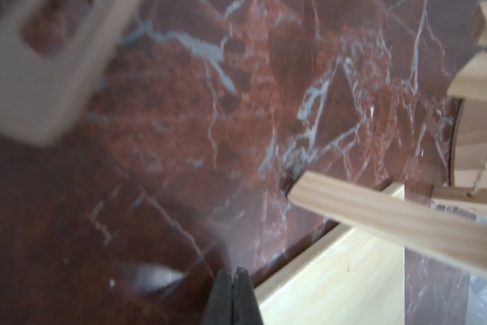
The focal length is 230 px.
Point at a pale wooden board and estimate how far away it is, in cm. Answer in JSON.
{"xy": [477, 247], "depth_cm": 7.6}
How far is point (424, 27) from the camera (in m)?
0.188
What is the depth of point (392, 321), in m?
0.204
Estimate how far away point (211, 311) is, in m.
0.071
